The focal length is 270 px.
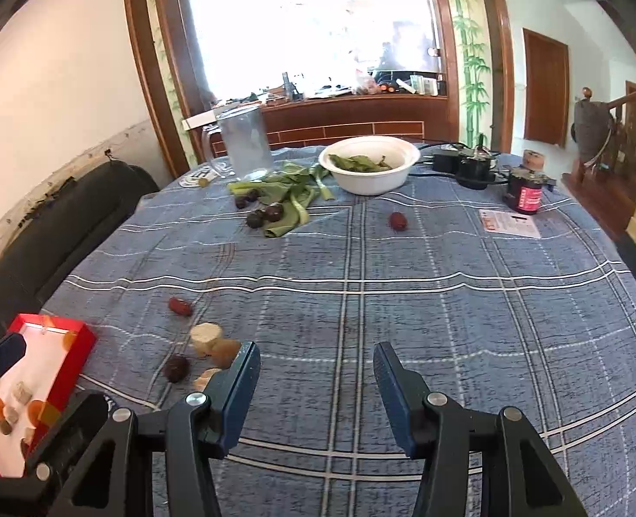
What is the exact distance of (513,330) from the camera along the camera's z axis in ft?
0.56

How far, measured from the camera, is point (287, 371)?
0.18m

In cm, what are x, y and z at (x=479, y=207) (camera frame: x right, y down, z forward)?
(22.3, -7.5, 32.0)

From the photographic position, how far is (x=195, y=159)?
142.0cm

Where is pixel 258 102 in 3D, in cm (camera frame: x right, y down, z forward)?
(-26.1, -70.4, 103.6)

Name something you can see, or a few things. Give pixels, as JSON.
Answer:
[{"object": "red box", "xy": [85, 338]}]

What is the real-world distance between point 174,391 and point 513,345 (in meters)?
0.28

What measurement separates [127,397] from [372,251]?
28.2 cm

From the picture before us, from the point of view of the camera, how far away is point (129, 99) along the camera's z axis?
1.10 meters

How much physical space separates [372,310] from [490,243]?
0.17 m

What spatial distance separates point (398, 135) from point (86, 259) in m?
1.06

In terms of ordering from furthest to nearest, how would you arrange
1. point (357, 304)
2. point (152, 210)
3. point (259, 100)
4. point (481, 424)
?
point (259, 100) → point (152, 210) → point (357, 304) → point (481, 424)

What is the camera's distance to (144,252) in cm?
35.9

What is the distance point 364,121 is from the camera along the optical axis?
0.94 metres

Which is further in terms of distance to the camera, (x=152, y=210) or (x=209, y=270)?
(x=152, y=210)

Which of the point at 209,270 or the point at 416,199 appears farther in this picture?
the point at 416,199

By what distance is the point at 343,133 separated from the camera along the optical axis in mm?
983

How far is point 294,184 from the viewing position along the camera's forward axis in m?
0.42
